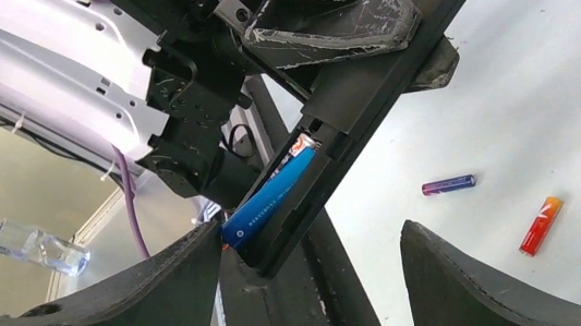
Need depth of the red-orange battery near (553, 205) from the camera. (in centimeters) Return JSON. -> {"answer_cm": 28.6}
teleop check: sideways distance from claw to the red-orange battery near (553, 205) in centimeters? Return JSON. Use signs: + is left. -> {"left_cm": -16.3}
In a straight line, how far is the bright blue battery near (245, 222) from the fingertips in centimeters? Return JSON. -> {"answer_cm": 2.3}
